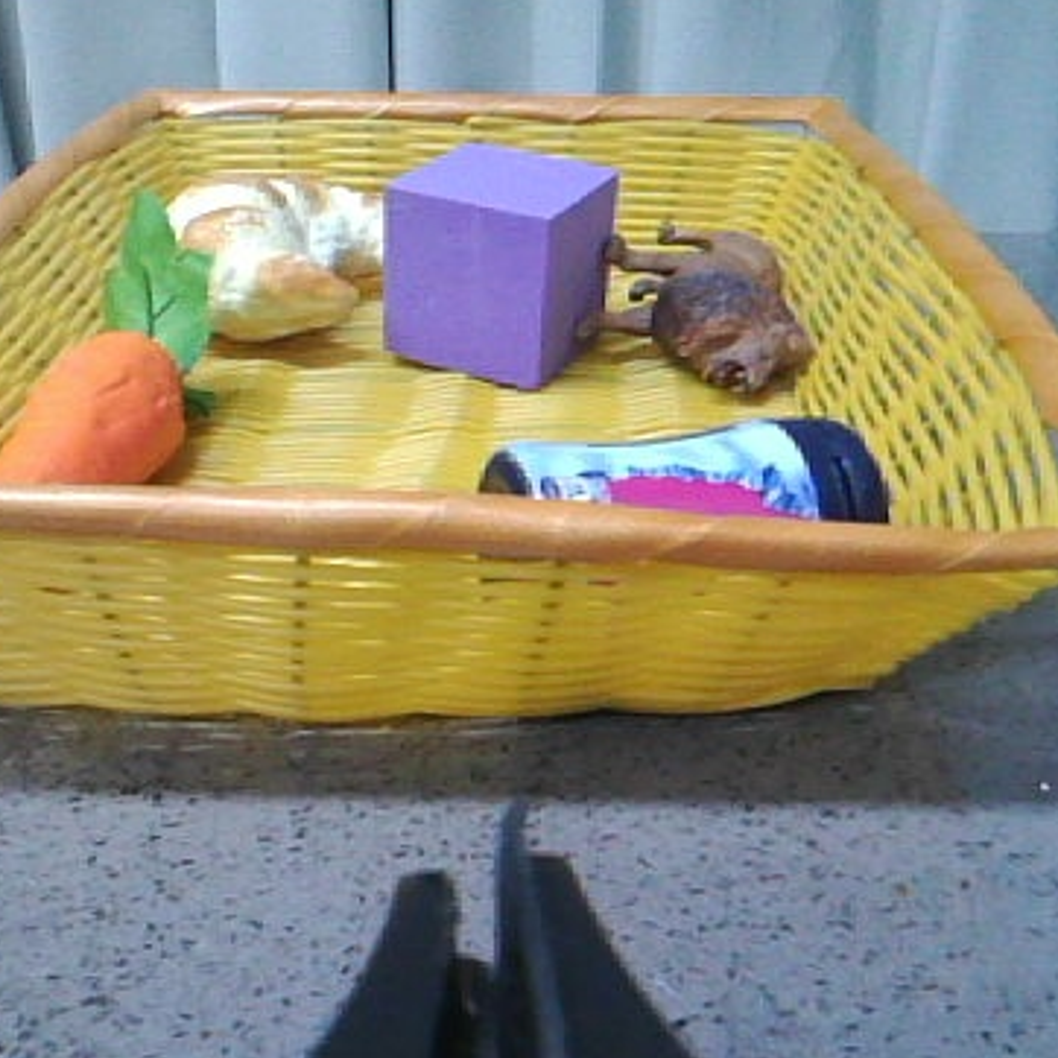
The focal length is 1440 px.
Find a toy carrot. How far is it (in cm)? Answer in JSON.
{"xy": [103, 419], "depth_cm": 37.3}
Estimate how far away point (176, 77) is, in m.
0.739
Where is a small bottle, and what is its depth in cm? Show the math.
Pixel: (799, 469)
Endpoints: (497, 452), (879, 472)
Apparent size = √((879 − 497)² + (472 − 452)²) = 383 px
Physical size ≈ 7.9 cm
Distance = focal length × physical size ÷ apparent size = 1440 × 7.9 ÷ 383 = 29.7 cm
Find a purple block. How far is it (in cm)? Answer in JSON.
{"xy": [501, 229], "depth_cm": 45.4}
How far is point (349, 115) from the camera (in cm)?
57.5
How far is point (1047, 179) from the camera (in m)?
0.712
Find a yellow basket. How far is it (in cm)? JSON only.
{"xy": [317, 565], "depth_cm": 25.0}
